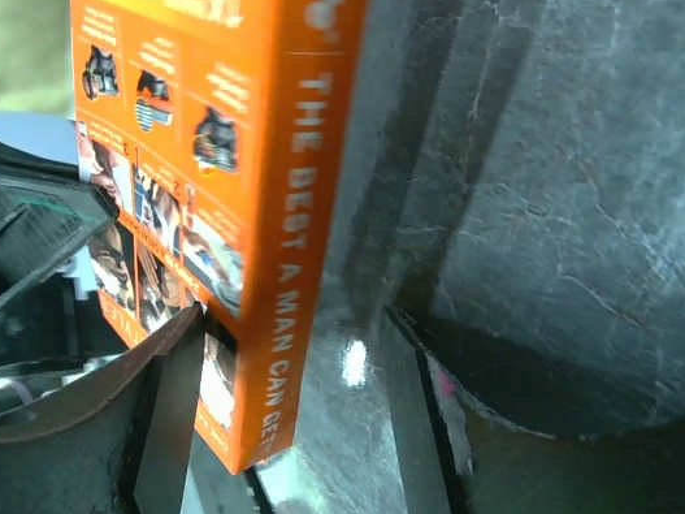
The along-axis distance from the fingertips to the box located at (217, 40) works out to 2.2cm.
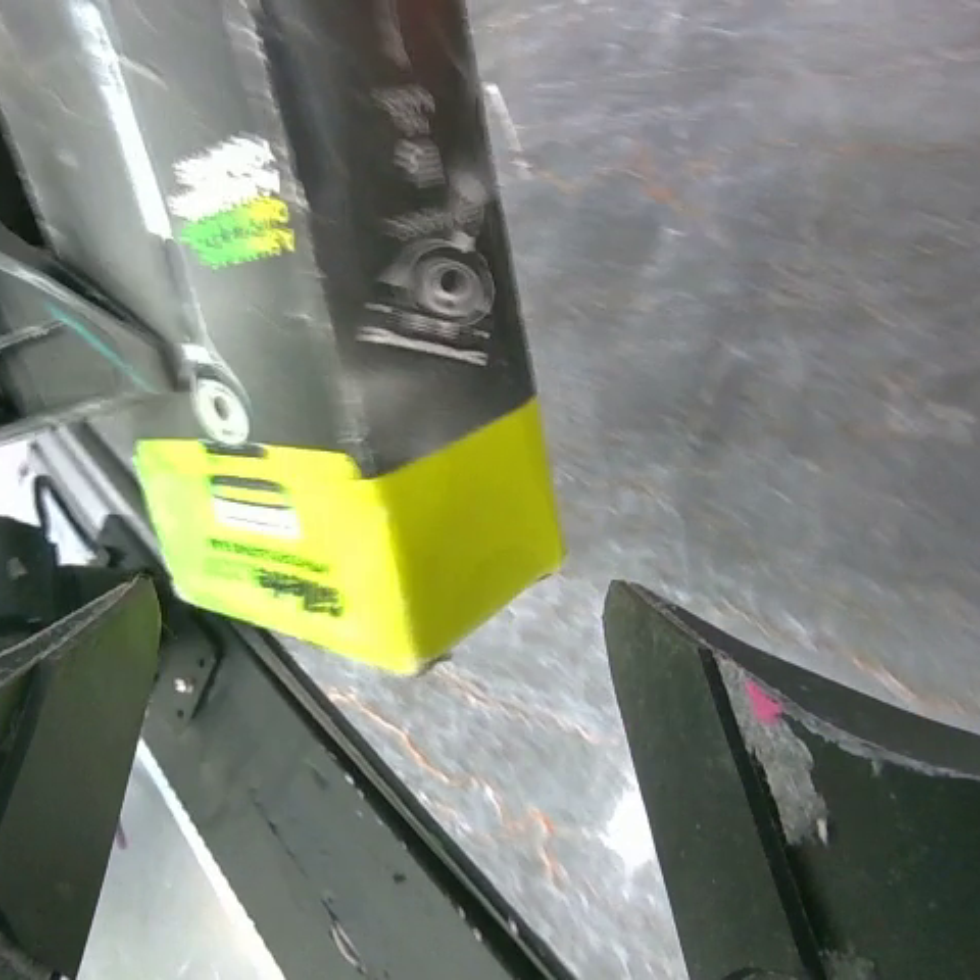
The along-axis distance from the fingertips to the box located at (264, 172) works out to 4.9cm.
